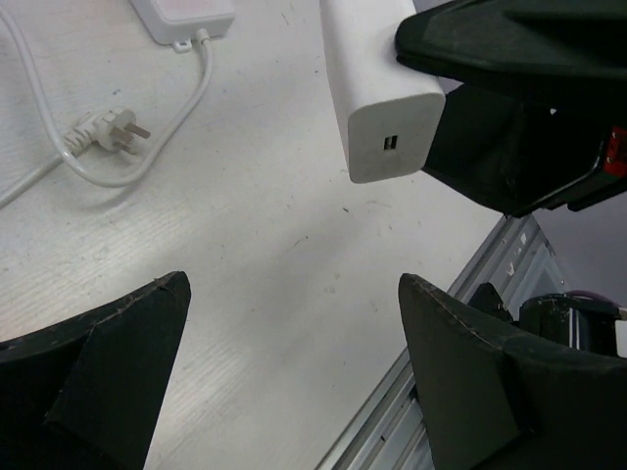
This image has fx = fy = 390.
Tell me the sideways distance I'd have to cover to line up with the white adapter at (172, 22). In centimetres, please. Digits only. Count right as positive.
-10.8

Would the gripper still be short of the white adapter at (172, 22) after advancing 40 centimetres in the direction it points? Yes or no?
No.

